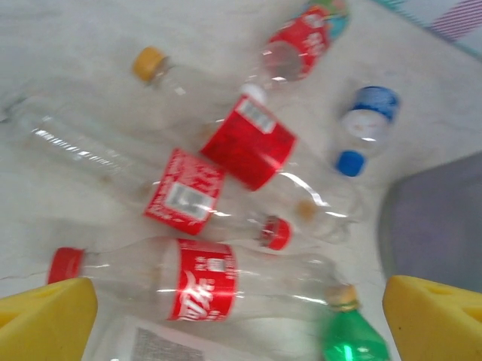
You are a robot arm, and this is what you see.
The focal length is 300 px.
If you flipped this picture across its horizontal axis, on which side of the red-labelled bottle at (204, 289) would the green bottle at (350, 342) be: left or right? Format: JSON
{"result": "right"}
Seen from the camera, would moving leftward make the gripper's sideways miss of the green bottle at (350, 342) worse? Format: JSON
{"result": "yes"}
